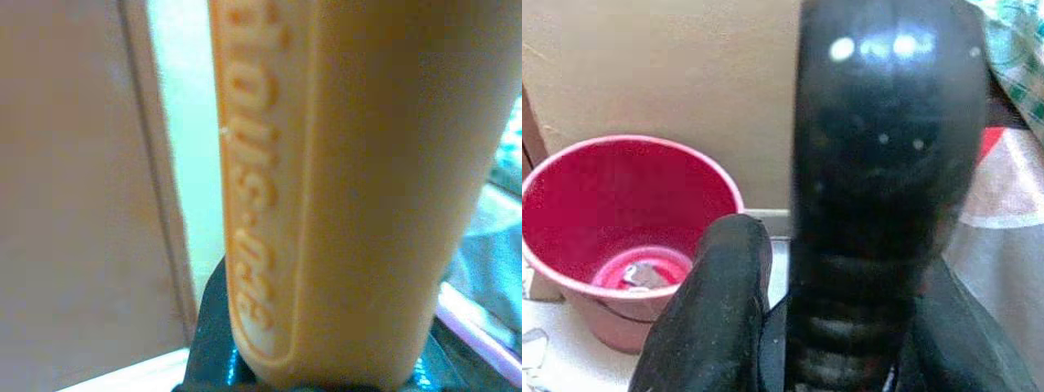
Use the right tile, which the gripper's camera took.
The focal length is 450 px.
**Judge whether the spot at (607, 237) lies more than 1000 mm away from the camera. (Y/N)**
N

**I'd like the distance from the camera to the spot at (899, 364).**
67 mm or so.

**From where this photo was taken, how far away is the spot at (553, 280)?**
496 mm or so.

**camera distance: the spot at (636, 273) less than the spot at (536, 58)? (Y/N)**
N

